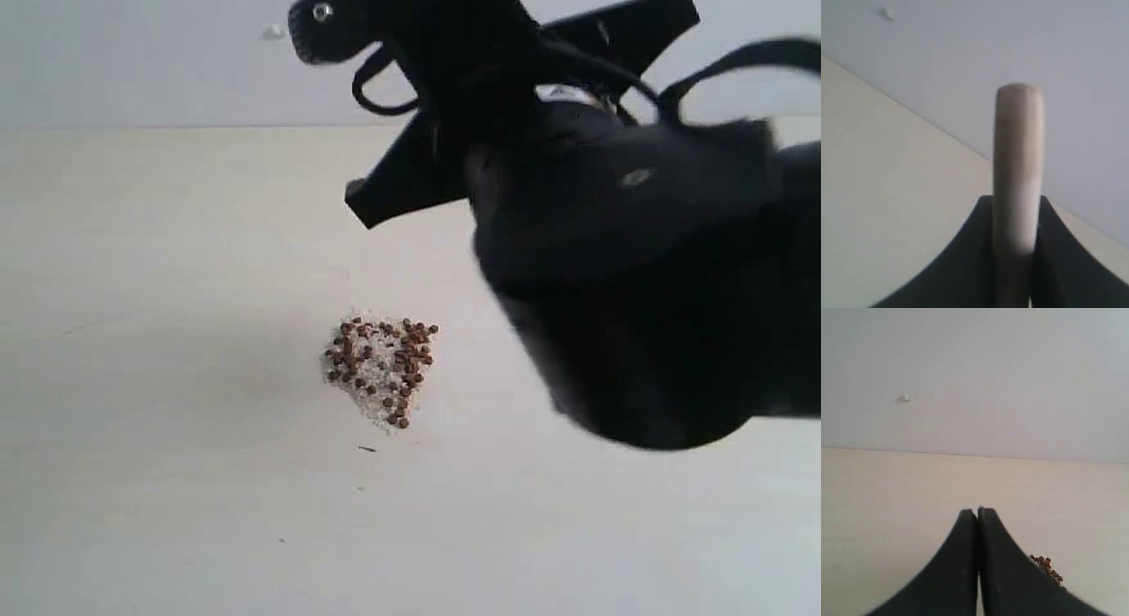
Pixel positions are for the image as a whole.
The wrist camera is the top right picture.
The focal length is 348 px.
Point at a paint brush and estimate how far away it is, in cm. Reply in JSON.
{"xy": [1019, 146], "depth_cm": 7.4}
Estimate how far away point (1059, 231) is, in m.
0.092
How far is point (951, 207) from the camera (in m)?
0.491
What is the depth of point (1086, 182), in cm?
59.2
